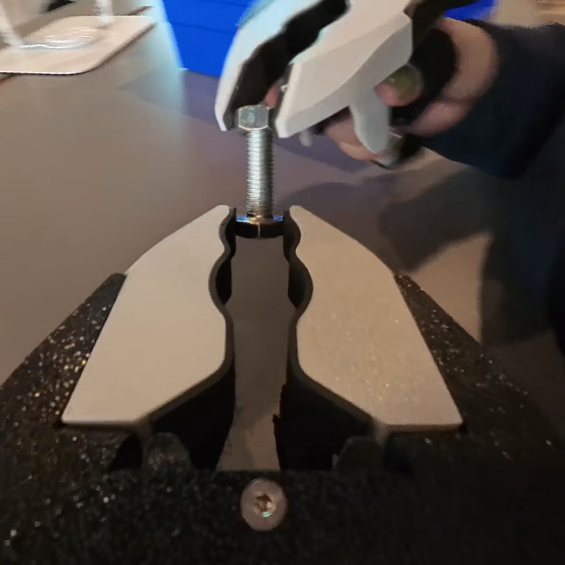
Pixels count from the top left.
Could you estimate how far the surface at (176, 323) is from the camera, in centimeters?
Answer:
Approximately 8.1 centimeters
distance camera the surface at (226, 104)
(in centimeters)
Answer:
Approximately 12.2 centimeters
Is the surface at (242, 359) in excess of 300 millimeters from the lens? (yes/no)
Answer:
No
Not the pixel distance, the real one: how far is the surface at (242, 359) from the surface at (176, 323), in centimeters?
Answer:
Approximately 11.4 centimeters
